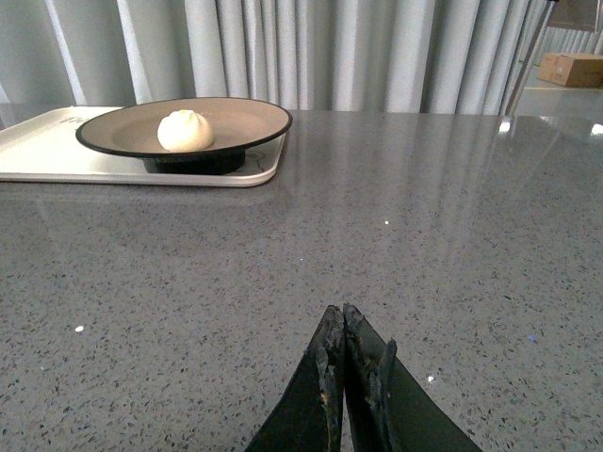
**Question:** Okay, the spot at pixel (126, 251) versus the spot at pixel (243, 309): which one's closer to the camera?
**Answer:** the spot at pixel (243, 309)

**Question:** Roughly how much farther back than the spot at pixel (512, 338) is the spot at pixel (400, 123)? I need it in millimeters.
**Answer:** approx. 378mm

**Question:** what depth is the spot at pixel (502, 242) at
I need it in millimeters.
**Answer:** approx. 299mm

